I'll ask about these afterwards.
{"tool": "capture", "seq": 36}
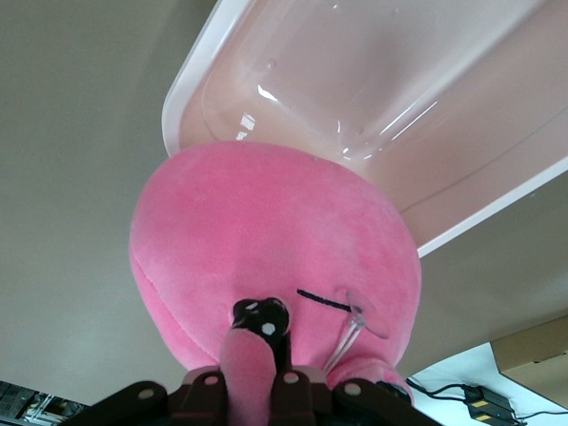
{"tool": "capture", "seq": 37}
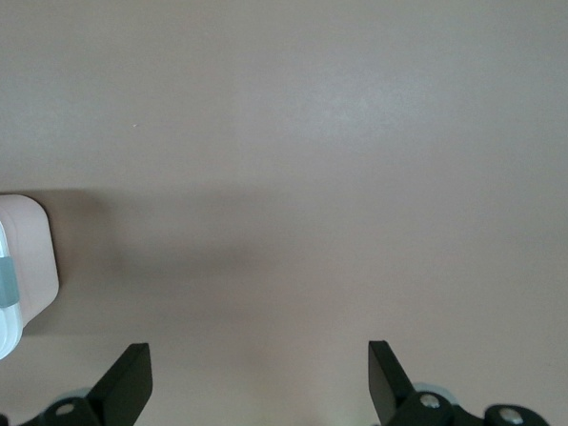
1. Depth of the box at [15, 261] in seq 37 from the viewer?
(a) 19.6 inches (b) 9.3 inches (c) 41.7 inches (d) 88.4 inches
a
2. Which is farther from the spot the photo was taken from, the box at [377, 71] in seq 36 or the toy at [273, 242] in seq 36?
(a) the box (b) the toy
a
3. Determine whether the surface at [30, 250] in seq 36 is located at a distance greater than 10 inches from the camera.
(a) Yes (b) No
a
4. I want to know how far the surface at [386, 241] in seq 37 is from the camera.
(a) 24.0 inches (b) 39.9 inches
a
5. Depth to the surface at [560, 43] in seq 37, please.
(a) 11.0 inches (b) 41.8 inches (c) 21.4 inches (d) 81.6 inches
c
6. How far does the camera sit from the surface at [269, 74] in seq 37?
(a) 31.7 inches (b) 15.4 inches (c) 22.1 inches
c
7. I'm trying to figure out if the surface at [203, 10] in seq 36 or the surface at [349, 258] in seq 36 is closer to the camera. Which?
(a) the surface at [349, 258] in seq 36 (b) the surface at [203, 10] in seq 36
a
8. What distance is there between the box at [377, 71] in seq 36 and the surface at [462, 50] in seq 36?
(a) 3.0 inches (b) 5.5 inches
a
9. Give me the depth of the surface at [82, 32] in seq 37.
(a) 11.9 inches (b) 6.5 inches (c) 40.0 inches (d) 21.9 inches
d
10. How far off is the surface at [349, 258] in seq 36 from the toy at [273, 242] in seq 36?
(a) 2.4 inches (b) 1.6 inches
b
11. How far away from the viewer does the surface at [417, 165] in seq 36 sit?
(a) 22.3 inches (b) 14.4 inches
b
